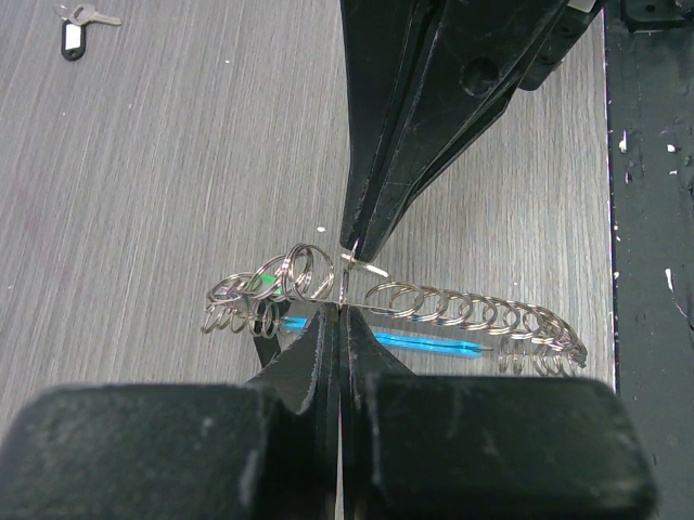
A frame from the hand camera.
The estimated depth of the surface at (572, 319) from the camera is 10.3 in.
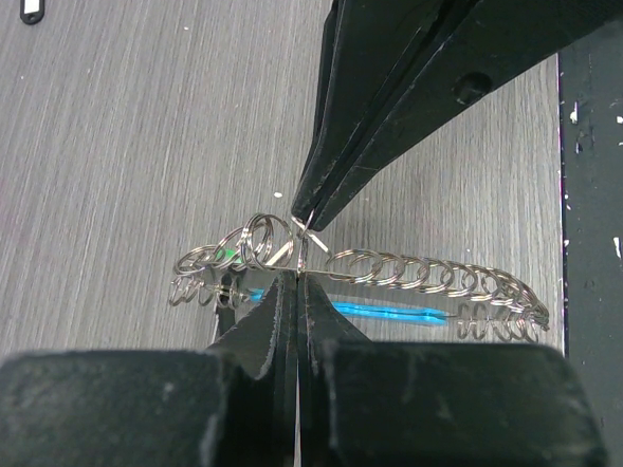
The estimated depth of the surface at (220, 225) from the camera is 11.7 in.
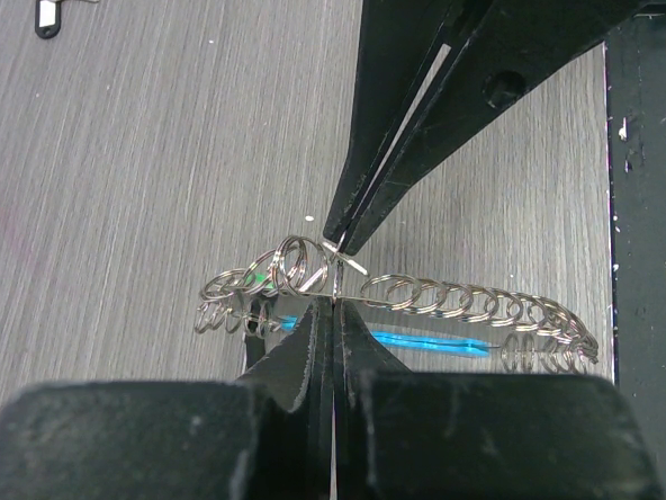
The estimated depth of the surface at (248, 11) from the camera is 13.9 in.
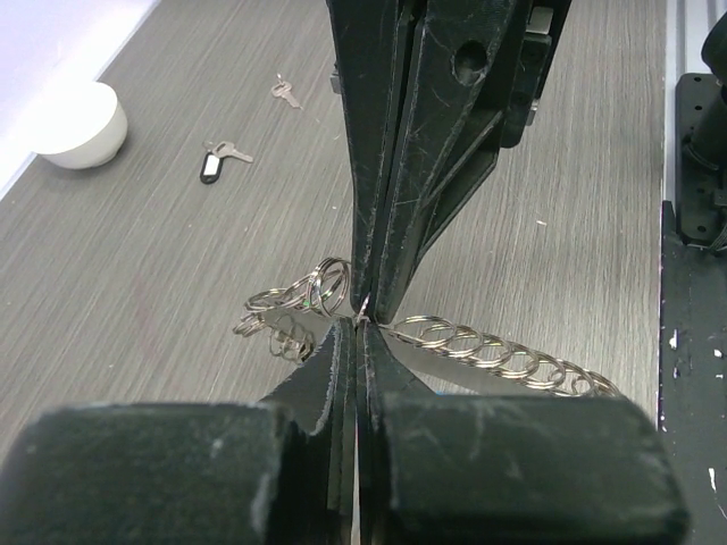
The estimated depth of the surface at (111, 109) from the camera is 19.6 in.
